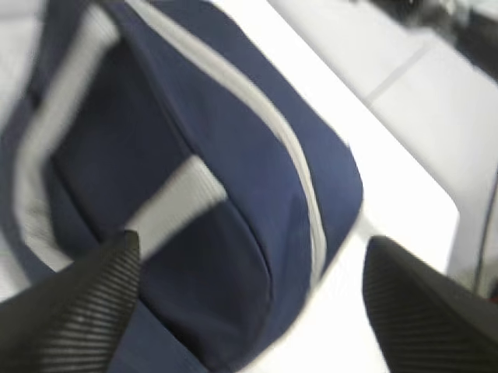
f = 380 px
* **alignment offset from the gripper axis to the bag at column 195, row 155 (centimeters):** left: 2.5 and up: 2.1
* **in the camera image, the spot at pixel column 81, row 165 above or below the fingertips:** above
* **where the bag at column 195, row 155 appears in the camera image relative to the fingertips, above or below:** above
